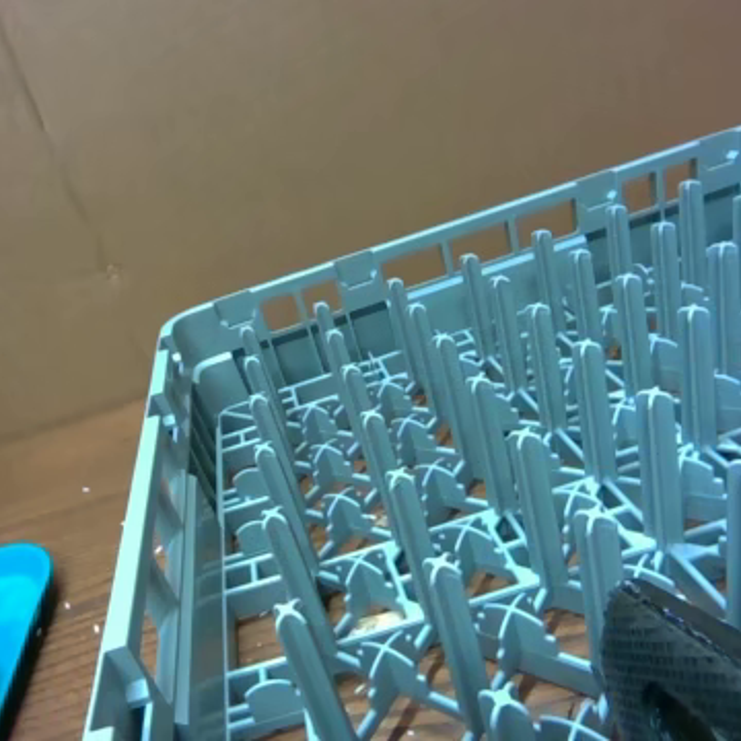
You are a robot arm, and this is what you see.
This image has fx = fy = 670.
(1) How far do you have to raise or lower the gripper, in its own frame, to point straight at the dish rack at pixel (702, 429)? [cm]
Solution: down: 9.5
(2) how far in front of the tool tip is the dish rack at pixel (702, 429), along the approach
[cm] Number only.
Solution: 22.0
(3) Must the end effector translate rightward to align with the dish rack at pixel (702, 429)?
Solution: yep
